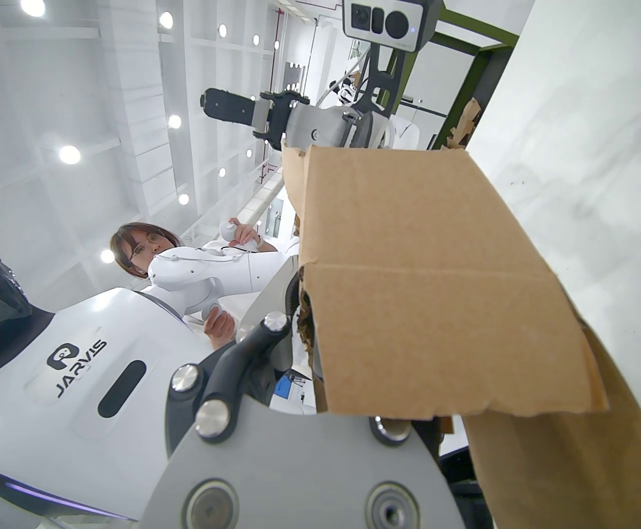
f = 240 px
> closest to cam between pixel (296, 100) and pixel (524, 262)?
a. pixel (296, 100) b. pixel (524, 262)
b.
> depth of pixel (444, 160)
a. 3 inches b. 4 inches c. 7 inches d. 10 inches
b.
> Which of pixel (75, 479) and pixel (241, 370) is the camera farther from?
a. pixel (75, 479) b. pixel (241, 370)
a.
> Any idea how far pixel (524, 262) is from pixel (169, 118)?
a. 223 inches b. 414 inches
a.
